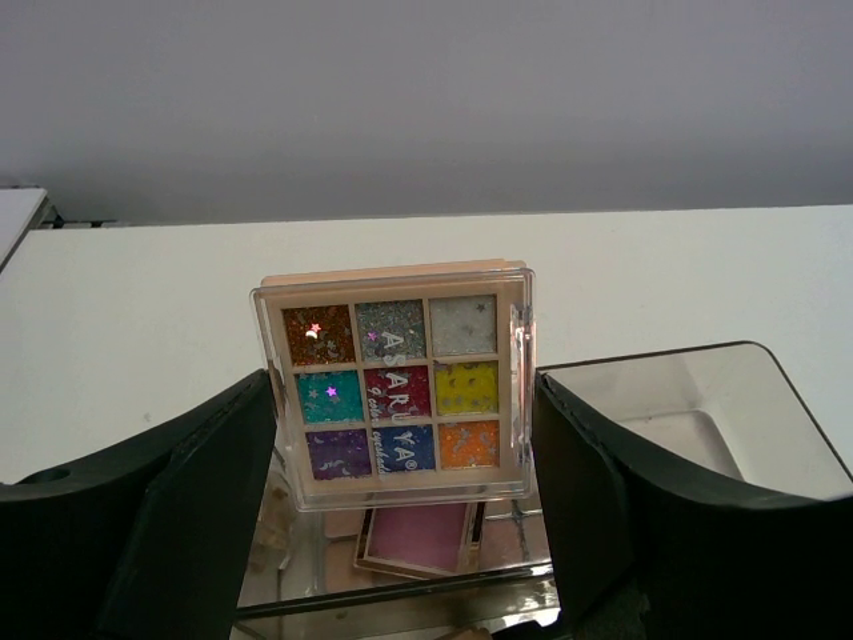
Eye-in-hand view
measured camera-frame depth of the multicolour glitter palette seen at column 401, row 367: 13.4 centimetres
